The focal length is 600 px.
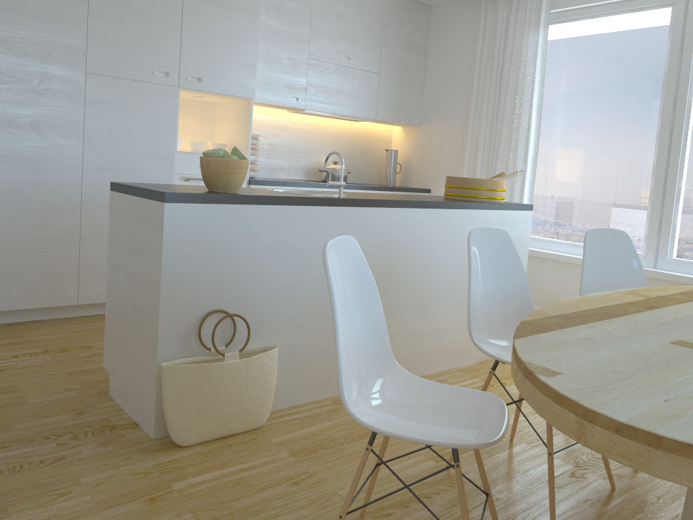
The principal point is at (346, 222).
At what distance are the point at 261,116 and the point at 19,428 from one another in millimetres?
3379

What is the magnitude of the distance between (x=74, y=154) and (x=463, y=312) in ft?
8.32

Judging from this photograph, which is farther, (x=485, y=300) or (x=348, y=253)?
(x=485, y=300)

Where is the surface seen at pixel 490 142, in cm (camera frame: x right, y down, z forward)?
(124, -68, 513)

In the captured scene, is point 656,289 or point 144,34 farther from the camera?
point 144,34

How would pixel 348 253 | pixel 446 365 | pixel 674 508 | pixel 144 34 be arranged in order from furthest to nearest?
1. pixel 144 34
2. pixel 446 365
3. pixel 674 508
4. pixel 348 253

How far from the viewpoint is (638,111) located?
14.3 feet

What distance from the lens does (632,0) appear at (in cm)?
436

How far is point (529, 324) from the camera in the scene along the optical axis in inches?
60.1

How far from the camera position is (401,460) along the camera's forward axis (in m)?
2.28

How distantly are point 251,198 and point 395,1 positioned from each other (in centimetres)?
369

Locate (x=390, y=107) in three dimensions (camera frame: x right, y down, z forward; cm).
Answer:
(41, -107, 559)

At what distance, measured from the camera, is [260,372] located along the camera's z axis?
2.41 metres

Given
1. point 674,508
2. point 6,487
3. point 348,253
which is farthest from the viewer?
point 674,508

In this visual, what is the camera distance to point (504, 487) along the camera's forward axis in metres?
2.14

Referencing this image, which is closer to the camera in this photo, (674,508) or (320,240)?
(674,508)

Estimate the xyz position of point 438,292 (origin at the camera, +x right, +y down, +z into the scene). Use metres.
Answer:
(0.50, 0.38, 3.27)

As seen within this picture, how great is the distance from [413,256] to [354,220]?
1.51ft

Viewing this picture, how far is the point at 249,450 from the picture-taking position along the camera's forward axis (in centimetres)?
227

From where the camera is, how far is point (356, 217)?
9.28 ft

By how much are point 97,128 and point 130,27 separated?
0.68 metres

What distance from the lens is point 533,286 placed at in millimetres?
4919

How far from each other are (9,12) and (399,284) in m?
2.66
